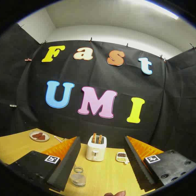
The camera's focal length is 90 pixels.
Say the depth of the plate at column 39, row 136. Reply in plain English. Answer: Along the camera's viewing axis, the plate at column 39, row 136 is 62.1 cm out.
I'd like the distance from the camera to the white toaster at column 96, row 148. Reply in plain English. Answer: Relative to the camera, the white toaster at column 96, row 148 sits at a depth of 42.3 cm.
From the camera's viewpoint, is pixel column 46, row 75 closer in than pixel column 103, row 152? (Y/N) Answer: N.
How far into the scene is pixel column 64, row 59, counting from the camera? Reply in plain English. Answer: The camera depth at pixel column 64, row 59 is 88.5 cm.
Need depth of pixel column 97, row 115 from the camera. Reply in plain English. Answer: In camera coordinates, pixel column 97, row 115 has a depth of 79.0 cm.
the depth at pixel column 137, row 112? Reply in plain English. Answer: The camera depth at pixel column 137, row 112 is 77.4 cm.
